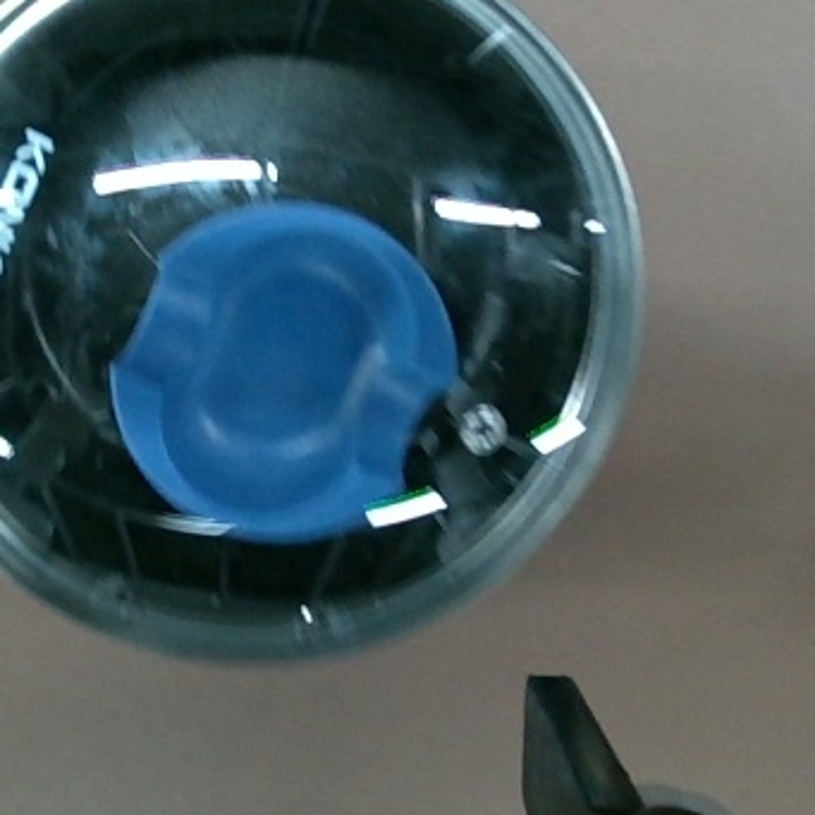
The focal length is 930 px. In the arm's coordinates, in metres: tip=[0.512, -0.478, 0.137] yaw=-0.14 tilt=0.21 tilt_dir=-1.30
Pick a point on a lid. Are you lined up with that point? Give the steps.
Lid: pixel (261, 94)
Going straight down, the gripper lands at: (249, 553)
Gap right in the image ≈ 0.007 m
Gap up in the image ≈ 0.102 m
Image right, in the arm's axes = (cos(yaw), sin(yaw)) = (cos(-0.14), sin(-0.14)) = (0.990, -0.140)
Image up, in the arm's axes = (-sin(yaw), cos(yaw)) = (0.140, 0.990)
Move = gap right * image right + gap up * image up = 0.007 * (0.990, -0.140) + 0.102 * (0.140, 0.990) = (0.021, 0.100) m
New position = tip + move = (0.512, -0.478) + (0.021, 0.100) = (0.533, -0.378) m
Length of the move = sqrt(0.021^2 + 0.100^2) = 0.102 m
Lined up (within 0.02 m)? 0.102 >= 0.02, so no
